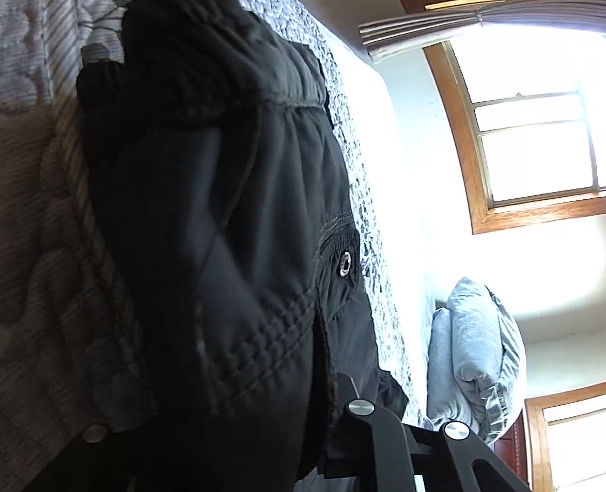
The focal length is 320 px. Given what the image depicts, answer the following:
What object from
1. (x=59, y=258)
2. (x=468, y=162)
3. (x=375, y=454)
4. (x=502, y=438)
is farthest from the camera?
(x=468, y=162)

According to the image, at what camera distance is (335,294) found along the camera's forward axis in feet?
0.537

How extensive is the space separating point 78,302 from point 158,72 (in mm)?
80

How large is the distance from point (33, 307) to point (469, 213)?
2.322 metres

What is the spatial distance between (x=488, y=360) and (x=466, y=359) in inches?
4.39

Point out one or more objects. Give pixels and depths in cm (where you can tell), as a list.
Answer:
- metal snap [346,268]: 17.4 cm
- blue-grey pillow [477,354]: 112.6 cm
- pants [223,200]

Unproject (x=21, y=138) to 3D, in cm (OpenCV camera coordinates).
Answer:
(-9.6, -4.0, 7.3)

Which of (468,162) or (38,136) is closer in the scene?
(38,136)

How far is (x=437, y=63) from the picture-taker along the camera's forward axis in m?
1.701

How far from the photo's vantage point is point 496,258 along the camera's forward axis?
2.034m

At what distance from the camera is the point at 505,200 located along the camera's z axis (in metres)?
1.961

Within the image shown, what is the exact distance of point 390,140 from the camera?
118.7cm

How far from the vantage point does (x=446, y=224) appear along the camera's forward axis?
2.076 metres

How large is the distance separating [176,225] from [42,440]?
8.8cm

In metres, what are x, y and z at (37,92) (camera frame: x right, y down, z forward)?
(-0.095, -0.060, 0.076)

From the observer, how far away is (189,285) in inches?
2.54

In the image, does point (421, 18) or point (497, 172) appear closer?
point (421, 18)

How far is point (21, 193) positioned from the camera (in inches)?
2.91
